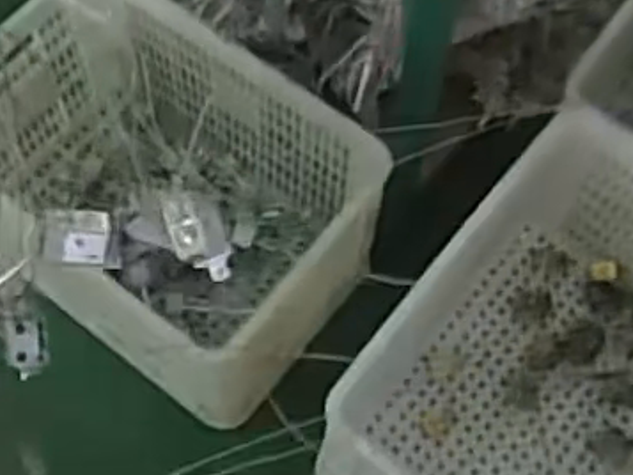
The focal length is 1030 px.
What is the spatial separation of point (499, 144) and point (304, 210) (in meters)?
0.286

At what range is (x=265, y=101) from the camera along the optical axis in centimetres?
130.2

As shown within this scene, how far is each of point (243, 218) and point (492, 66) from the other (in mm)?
396

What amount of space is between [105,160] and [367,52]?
47.1cm

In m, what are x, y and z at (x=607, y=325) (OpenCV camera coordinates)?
(0.386, 0.116, 1.391)

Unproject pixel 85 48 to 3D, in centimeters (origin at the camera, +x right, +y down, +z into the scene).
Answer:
(-32.8, -26.9, 145.0)

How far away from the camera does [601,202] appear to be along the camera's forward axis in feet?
4.453

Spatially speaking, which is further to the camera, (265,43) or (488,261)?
(488,261)

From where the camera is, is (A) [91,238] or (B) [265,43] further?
(B) [265,43]

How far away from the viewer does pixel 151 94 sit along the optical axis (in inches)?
56.96

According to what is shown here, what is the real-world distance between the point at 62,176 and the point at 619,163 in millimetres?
772

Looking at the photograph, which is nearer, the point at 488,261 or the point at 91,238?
the point at 91,238

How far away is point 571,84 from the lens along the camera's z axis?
1.246m

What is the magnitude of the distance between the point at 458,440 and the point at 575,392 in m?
0.166

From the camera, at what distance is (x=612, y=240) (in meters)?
1.374

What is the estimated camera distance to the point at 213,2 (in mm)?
1269

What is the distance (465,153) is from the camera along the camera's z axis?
1.396 metres

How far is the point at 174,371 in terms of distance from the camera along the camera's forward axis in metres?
1.367

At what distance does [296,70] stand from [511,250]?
1.269ft

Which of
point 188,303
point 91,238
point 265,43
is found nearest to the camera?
point 91,238

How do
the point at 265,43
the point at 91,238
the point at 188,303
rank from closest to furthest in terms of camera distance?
1. the point at 91,238
2. the point at 265,43
3. the point at 188,303

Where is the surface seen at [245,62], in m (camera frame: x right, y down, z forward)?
(-0.088, -0.217, 1.272)

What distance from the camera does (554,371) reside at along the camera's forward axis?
1381mm
